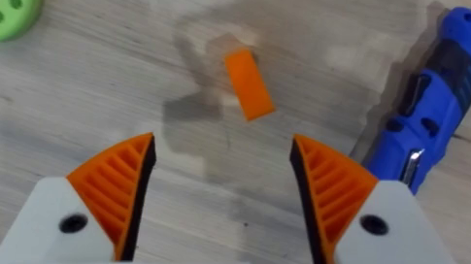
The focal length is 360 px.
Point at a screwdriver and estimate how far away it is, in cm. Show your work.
Location: (428, 112)
Opposite edges: (407, 84), (464, 115)
Span in pixels = sqrt((464 - 407)**2 + (115 - 84)**2) = 65 px
Real span ~ 4.9 cm
Distance from the camera = focal length * real span / span in pixels = 360 * 4.9 / 65 = 27.1 cm
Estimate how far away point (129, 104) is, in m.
0.315
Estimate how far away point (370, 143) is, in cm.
32.5
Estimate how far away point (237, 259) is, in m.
0.363
